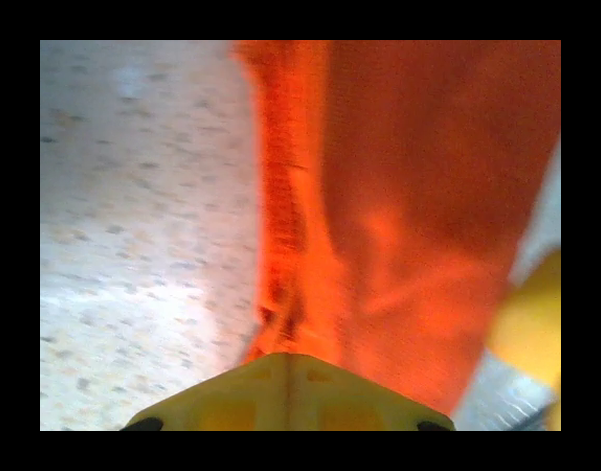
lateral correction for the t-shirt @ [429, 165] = right
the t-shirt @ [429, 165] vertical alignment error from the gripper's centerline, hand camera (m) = up by 0.019
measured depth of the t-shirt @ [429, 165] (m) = 0.169
